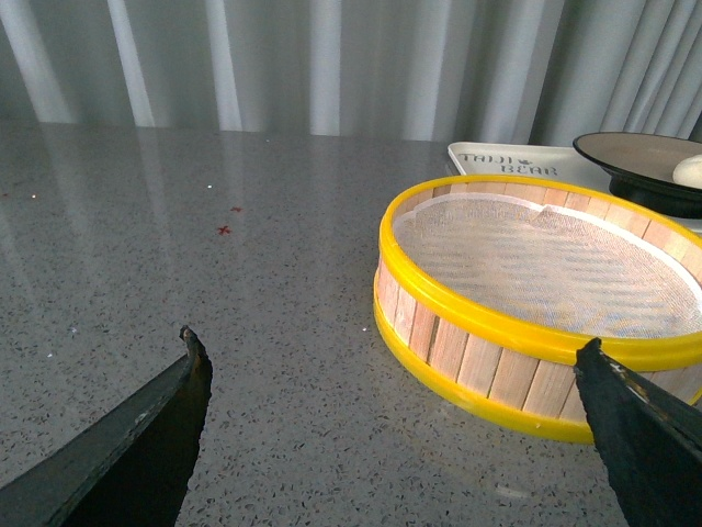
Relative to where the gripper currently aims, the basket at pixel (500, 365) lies 7 cm to the right and 8 cm down.
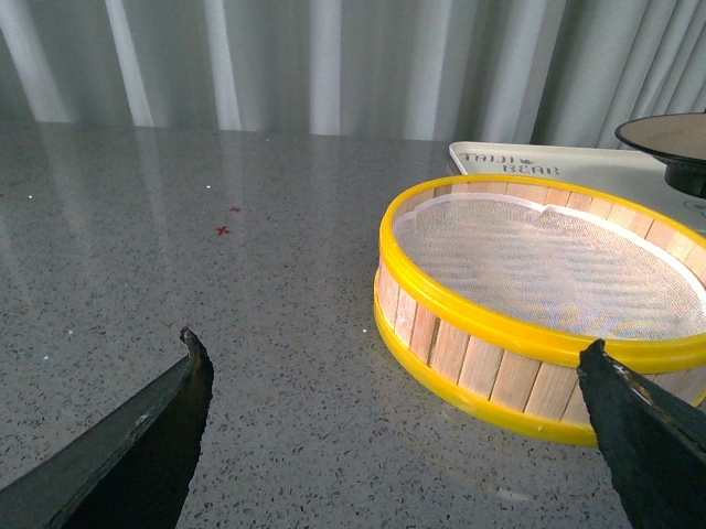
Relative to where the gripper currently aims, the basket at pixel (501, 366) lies 6 cm to the right and 8 cm down.
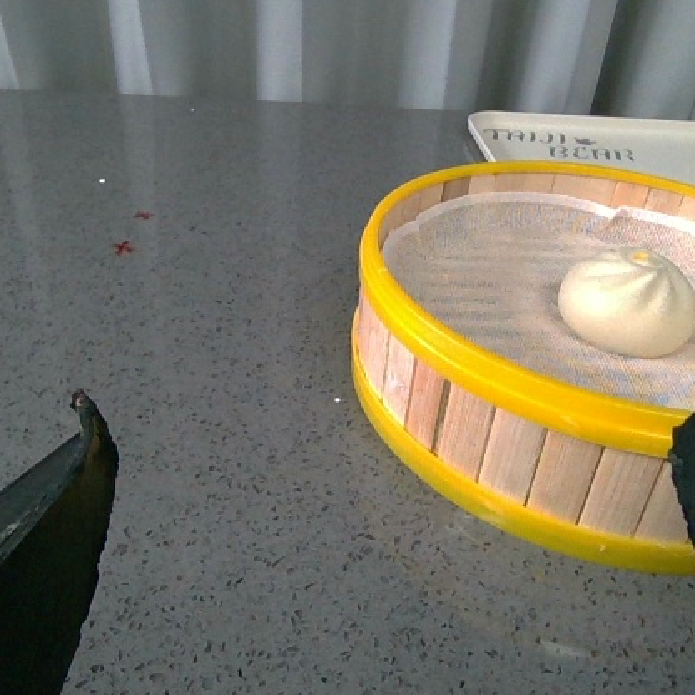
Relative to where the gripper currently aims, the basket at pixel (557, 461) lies 7 cm to the right and 8 cm down.
